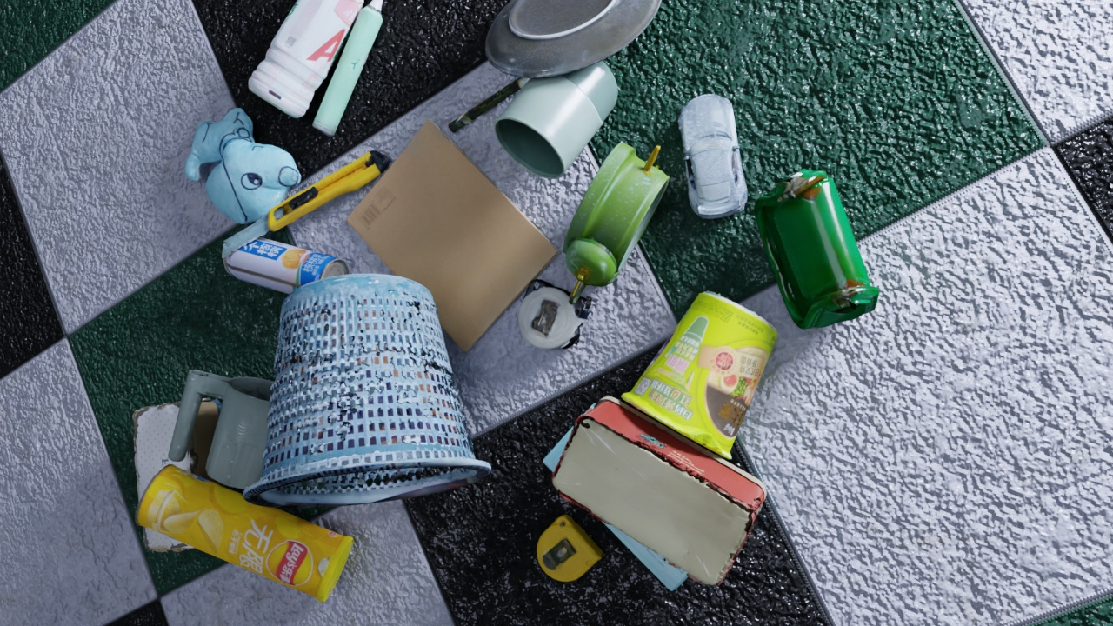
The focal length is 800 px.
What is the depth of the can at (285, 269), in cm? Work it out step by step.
Edge pixels: (243, 246), (347, 273)
Real size: about 12.0 cm
Size in pixels = sqrt((347 - 243)^2 + (273 - 246)^2) = 107 px
Depth = focal length * real size / size in pixels = 800 * 12.0 / 107 = 89.7 cm
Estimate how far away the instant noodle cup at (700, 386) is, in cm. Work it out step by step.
Edge pixels: (745, 308), (675, 431)
Real size: about 12.8 cm
Size in pixels = sqrt((745 - 675)^2 + (431 - 308)^2) = 142 px
Depth = focal length * real size / size in pixels = 800 * 12.8 / 142 = 72.1 cm
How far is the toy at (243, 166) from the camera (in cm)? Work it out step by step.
Edge pixels: (200, 124), (283, 200)
Real size: about 13.1 cm
Size in pixels = sqrt((283 - 200)^2 + (200 - 124)^2) = 113 px
Depth = focal length * real size / size in pixels = 800 * 13.1 / 113 = 92.7 cm
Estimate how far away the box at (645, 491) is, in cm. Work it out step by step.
Edge pixels: (567, 438), (746, 540)
Real size: about 17.5 cm
Size in pixels = sqrt((746 - 567)^2 + (540 - 438)^2) = 206 px
Depth = focal length * real size / size in pixels = 800 * 17.5 / 206 = 68.0 cm
